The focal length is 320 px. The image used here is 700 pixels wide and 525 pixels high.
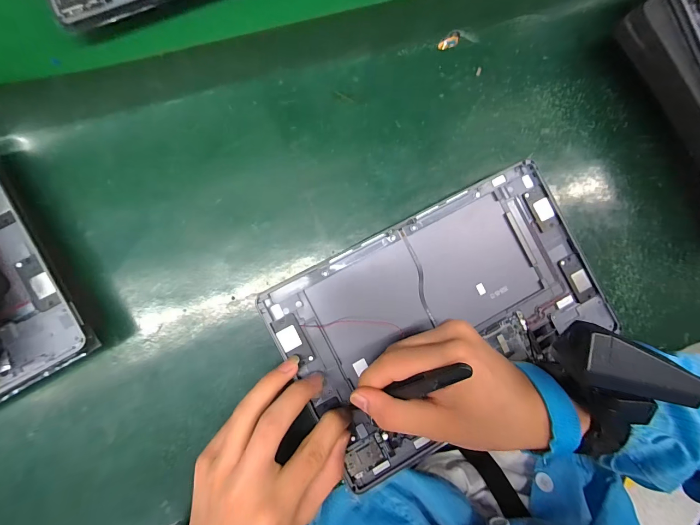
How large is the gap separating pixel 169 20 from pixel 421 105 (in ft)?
0.77

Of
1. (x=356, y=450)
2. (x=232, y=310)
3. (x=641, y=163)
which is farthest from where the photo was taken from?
(x=641, y=163)

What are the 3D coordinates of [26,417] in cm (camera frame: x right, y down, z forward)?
(-24.7, 11.9, 24.3)

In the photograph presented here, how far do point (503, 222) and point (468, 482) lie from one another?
1.096 feet

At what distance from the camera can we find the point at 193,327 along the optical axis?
0.865 ft

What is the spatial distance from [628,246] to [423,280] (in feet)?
0.70

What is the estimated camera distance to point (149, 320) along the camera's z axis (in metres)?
0.26

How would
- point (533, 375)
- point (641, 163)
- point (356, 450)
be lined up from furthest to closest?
point (641, 163)
point (356, 450)
point (533, 375)

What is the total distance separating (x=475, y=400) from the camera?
0.18 meters

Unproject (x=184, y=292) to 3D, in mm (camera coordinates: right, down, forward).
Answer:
(-138, 25, 265)

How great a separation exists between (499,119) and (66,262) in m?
0.39

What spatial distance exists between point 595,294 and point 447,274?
0.13 meters

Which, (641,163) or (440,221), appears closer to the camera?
(440,221)

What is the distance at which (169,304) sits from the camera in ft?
0.86

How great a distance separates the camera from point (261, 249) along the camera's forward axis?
27.1 cm

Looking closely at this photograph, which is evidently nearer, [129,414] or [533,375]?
[533,375]

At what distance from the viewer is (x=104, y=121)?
0.26 metres

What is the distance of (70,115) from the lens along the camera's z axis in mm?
256

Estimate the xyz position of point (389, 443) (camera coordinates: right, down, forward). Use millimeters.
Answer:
(31, 140, 245)

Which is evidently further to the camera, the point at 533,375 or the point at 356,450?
the point at 356,450

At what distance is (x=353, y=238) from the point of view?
0.28m

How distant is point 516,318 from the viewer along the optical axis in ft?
0.86

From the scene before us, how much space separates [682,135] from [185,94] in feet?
1.41
